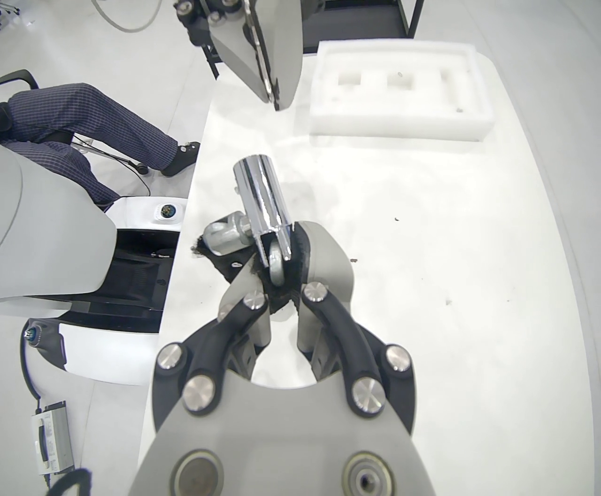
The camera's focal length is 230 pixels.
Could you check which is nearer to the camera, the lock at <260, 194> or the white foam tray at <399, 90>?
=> the lock
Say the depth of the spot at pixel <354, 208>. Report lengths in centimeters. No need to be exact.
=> 36 cm
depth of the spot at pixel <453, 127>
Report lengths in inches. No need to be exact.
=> 14 in
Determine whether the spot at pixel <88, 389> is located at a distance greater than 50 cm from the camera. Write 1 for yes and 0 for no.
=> 1
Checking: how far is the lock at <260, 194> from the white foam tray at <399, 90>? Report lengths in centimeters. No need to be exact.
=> 42 cm
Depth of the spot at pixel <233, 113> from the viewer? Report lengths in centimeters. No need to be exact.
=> 47 cm
